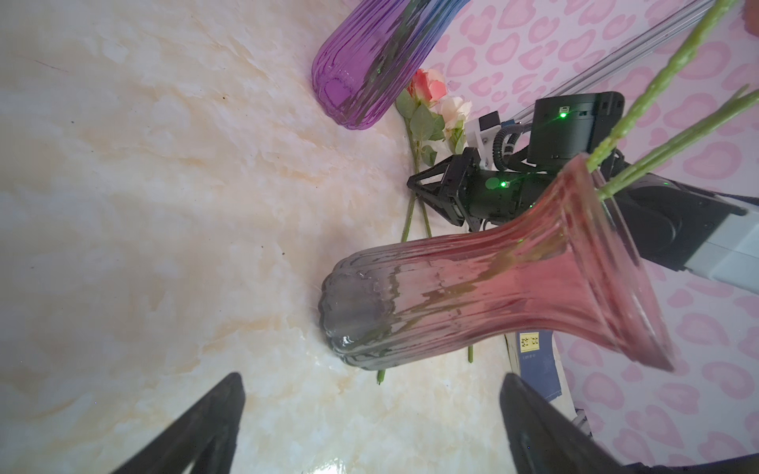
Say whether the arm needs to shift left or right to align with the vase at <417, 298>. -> Right.
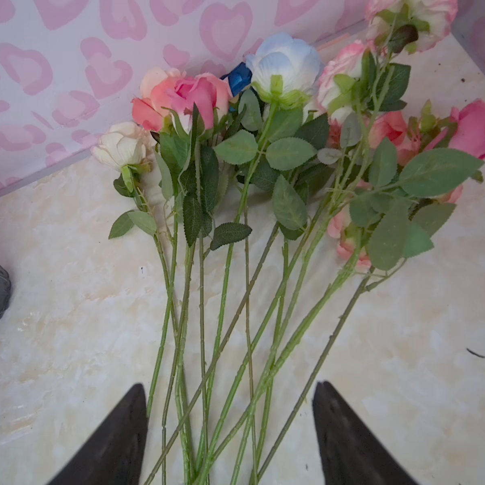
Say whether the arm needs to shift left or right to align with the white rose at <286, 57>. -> Right.
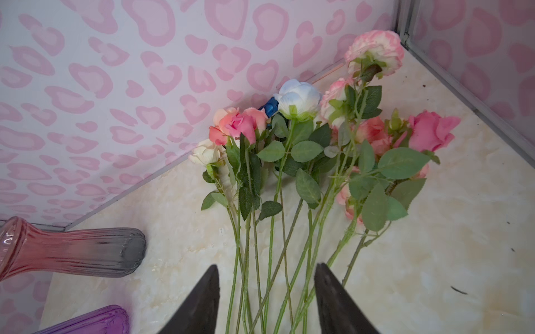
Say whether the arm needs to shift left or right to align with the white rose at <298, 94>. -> Right.
